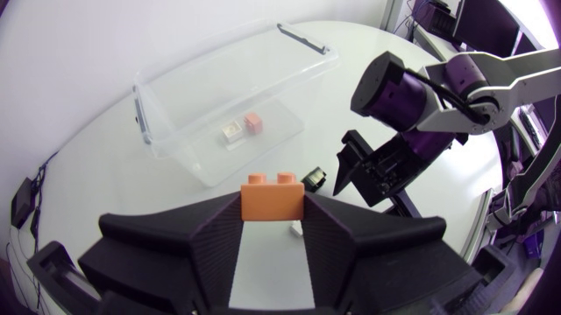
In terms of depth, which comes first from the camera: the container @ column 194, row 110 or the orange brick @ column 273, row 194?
Going with the orange brick.
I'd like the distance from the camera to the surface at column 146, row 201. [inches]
Somewhere near 12.4in.
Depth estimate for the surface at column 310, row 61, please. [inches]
Depth: 12.4in.
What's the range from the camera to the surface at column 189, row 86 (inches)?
12.9in.
